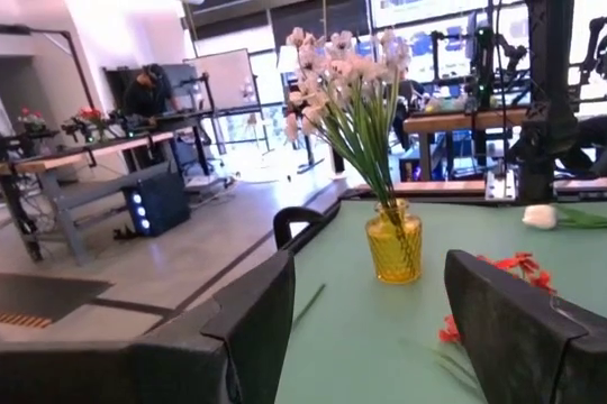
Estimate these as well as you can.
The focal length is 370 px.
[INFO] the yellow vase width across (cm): 6.6
